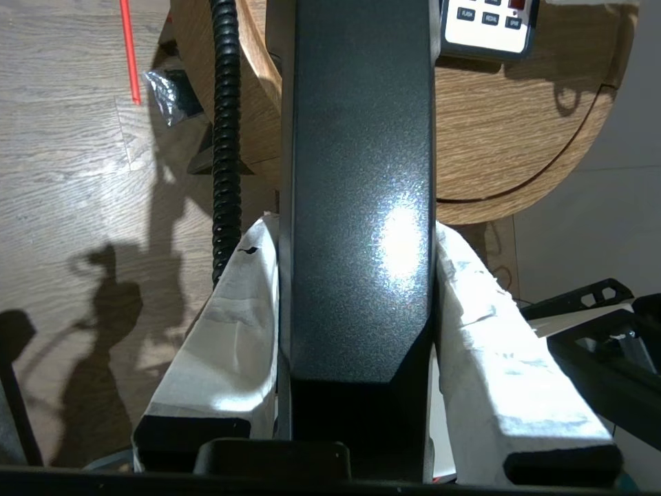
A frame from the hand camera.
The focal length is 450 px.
<question>The surface at (x=139, y=121) is less than 50 centimeters from camera, true? True or false?</question>
<answer>False</answer>
<question>Pick the farther one: the handset located at (x=361, y=173) or the surface at (x=25, y=201).</question>
<answer>surface at (x=25, y=201)</answer>
<question>What depth would a depth sensor at the camera report for the surface at (x=127, y=114)? (in cm) Just the number.</question>
<answer>78.5</answer>
<question>distance camera the surface at (x=59, y=289)
(in cm) Just the number.</question>
<answer>75.7</answer>
<question>Kindly provide the distance between the surface at (x=25, y=201) and the handset located at (x=361, y=173). (in cm) Just the number.</question>
<answer>81.6</answer>
